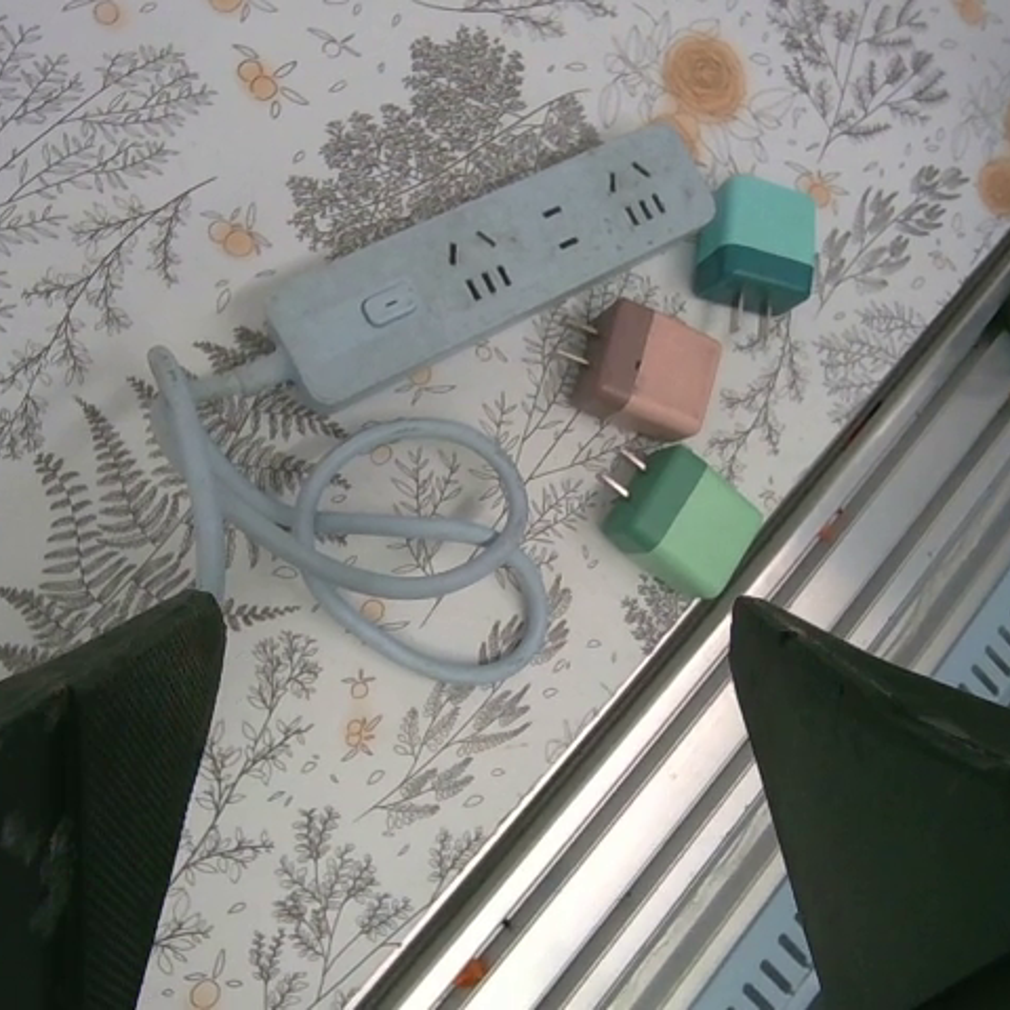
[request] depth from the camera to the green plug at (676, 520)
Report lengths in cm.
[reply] The camera is 29.9 centimetres from the green plug at (676, 520).
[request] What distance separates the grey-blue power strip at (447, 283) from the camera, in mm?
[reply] Approximately 285 millimetres.
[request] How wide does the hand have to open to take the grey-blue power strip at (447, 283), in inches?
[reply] My estimate is 1.8 inches.
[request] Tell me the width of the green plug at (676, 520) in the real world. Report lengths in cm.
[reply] It measures about 4.9 centimetres.
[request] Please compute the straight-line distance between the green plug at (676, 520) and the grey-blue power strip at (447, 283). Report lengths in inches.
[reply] Somewhere around 4.6 inches.
